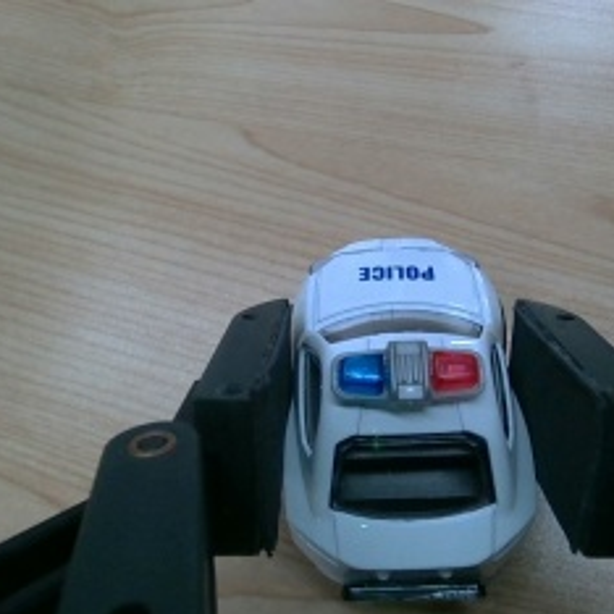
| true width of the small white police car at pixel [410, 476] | 0.036 metres. |
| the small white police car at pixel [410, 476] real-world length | 0.054 metres. |
